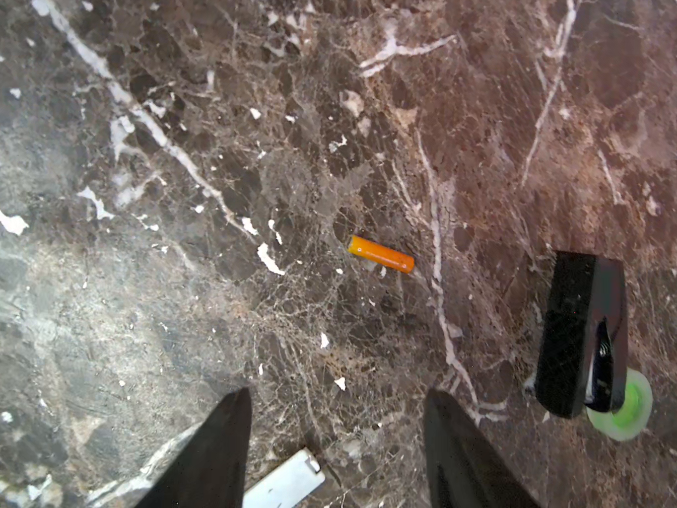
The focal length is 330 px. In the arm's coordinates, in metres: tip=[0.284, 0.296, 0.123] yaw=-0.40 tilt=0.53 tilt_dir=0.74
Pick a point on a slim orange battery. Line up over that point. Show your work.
Slim orange battery: pixel (363, 248)
Where the gripper would land: (287, 312)
Offset right in the image ≈ 0.044 m
Offset up in the image ≈ 0.036 m
Image right, in the arm's axes = (cos(yaw), sin(yaw)) = (cos(-0.40), sin(-0.40)) = (0.921, -0.389)
Image up, in the arm's axes = (-sin(yaw), cos(yaw)) = (0.389, 0.921)
Move = offset right × image right + offset up × image up = 0.044 × (0.921, -0.389) + 0.036 × (0.389, 0.921) = (0.055, 0.016) m
Target = tip + move = (0.284, 0.296) + (0.055, 0.016) = (0.339, 0.312) m
Length of the move = √(0.055² + 0.016²) = 0.057 m
Already lined up (within 0.02 m)? 0.057 ≥ 0.02, so no
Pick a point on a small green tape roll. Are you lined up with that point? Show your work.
Small green tape roll: pixel (621, 426)
Where the gripper would land: (287, 312)
Offset right in the image ≈ 0.253 m
Offset up in the image ≈ -0.096 m
Image right, in the arm's axes = (cos(yaw), sin(yaw)) = (cos(-0.40), sin(-0.40)) = (0.921, -0.389)
Image up, in the arm's axes = (-sin(yaw), cos(yaw)) = (0.389, 0.921)
Move = offset right × image right + offset up × image up = 0.253 × (0.921, -0.389) + (-0.096) × (0.389, 0.921) = (0.196, -0.187) m
Target = tip + move = (0.284, 0.296) + (0.196, -0.187) = (0.480, 0.109) m
Length of the move = √(0.196² + (-0.187)²) = 0.271 m
Lined up (within 0.02 m)? 0.271 ≥ 0.02, so no
